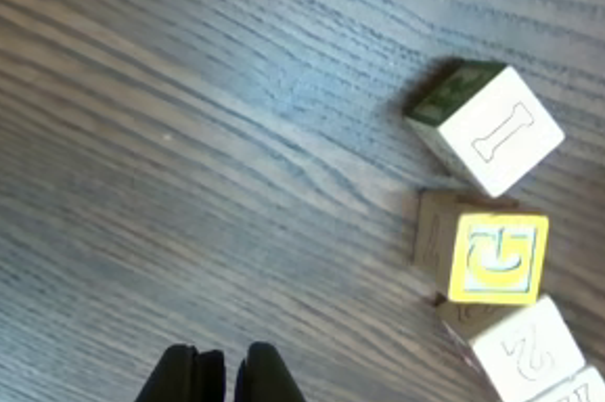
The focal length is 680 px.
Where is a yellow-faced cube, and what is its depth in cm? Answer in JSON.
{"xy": [482, 237], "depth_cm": 21.2}
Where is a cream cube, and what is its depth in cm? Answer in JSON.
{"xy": [516, 340], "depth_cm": 21.8}
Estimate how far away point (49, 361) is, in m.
0.241
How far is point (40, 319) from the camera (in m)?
0.238
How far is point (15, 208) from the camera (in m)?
0.231
